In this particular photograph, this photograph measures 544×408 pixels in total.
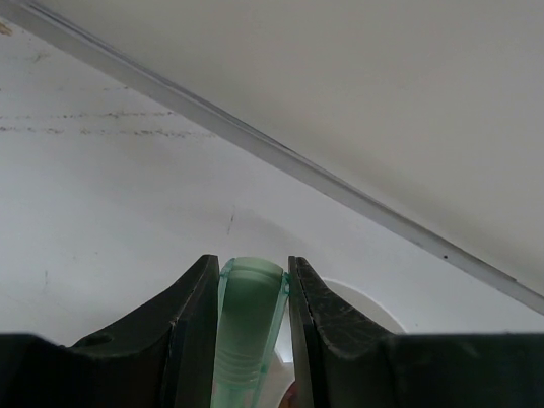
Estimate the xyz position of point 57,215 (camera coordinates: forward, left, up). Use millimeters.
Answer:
(272, 148, -8)

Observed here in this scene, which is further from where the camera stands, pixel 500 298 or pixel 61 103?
pixel 500 298

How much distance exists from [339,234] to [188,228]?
0.13 metres

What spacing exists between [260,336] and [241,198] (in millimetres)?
186

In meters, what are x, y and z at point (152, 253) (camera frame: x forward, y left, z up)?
(0.283, 0.086, -0.035)

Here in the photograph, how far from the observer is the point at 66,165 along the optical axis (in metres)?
0.29

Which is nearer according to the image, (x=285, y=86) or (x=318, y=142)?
(x=285, y=86)

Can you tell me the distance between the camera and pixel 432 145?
31.0cm

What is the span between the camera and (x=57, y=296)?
0.25 metres

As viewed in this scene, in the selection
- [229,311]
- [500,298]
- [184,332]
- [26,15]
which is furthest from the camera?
[500,298]

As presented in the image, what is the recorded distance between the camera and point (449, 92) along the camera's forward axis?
26.7 centimetres

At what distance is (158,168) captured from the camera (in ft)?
1.02

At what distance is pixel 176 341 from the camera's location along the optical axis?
0.07 meters

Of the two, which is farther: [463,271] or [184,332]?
[463,271]

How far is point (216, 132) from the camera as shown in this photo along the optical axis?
1.164ft

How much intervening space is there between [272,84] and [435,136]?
13.3 centimetres

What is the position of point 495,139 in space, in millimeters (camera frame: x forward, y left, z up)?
(282, -159, 46)

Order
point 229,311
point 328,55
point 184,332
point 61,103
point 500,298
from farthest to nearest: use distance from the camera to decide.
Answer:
point 500,298
point 61,103
point 328,55
point 229,311
point 184,332

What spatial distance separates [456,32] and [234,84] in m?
0.17

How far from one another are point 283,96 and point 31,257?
0.22 metres

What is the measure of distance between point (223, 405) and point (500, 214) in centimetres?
29.2

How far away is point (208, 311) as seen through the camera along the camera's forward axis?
10.6 cm

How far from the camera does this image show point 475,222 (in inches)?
14.25
